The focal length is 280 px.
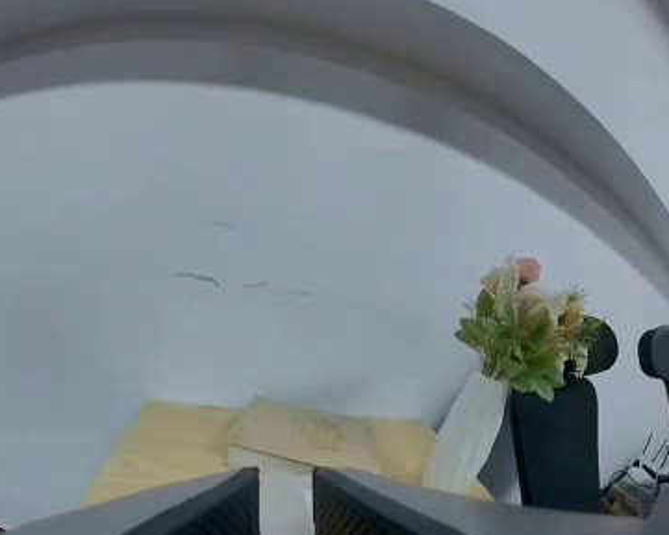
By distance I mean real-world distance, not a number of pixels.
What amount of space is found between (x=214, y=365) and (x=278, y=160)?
15.33 inches

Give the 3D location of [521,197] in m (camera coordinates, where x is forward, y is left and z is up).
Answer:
(0.640, -0.445, 0.182)

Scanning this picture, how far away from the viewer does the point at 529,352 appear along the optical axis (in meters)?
0.287

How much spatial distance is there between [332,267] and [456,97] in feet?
1.518

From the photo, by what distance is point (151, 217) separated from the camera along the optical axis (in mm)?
425

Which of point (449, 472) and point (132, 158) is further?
point (132, 158)

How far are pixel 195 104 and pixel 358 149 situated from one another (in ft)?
0.970

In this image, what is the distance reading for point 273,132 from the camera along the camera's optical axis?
47.8cm

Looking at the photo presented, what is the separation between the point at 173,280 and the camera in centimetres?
43.9

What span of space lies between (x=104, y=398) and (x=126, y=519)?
0.561 meters

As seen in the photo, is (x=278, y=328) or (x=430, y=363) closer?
(x=278, y=328)

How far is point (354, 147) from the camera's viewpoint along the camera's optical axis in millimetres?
519

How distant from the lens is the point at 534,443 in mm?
465

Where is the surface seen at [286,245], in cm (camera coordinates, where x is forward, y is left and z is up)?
(49.3, 8.3, 4.1)

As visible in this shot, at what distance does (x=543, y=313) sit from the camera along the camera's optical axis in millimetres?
287

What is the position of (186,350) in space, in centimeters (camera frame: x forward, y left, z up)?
(44.6, 26.9, -14.5)

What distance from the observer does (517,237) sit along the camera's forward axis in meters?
0.641

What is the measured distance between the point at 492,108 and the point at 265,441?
2.681 ft

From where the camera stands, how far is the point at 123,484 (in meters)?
0.222

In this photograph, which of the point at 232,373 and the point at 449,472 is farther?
the point at 232,373

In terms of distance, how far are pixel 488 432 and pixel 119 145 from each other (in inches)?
28.13
